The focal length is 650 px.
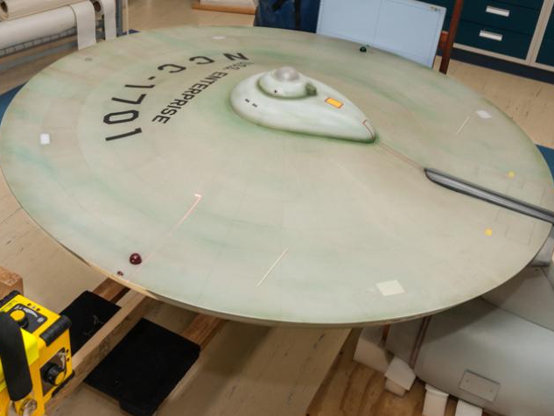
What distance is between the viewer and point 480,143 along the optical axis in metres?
1.83

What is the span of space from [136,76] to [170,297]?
926mm

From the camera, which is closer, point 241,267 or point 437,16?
point 241,267

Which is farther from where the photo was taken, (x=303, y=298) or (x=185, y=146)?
(x=185, y=146)

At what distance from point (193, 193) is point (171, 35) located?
3.23 feet

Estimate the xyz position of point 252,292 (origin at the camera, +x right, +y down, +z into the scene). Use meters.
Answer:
(-0.05, 0.16, 1.28)

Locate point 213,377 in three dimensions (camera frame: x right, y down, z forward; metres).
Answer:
(-0.20, 0.53, 2.07)

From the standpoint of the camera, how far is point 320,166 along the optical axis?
5.30 feet

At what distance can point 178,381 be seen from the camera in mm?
1793

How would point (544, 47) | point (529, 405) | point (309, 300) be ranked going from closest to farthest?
1. point (309, 300)
2. point (529, 405)
3. point (544, 47)

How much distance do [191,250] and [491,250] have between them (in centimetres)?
66

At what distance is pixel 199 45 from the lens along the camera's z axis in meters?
2.23

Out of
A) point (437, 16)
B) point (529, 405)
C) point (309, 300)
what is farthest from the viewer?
point (437, 16)

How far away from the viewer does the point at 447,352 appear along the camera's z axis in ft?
5.16

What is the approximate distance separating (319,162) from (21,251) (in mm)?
1415

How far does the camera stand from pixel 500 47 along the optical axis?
172 inches

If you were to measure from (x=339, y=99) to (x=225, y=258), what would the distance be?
0.65 meters

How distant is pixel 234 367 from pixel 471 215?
96 centimetres

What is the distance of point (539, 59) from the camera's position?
4302mm

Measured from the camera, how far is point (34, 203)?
56.9 inches

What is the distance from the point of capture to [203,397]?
200 cm

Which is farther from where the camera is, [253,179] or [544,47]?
[544,47]

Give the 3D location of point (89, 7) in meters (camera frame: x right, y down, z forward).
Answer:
(-1.04, -1.11, 3.51)
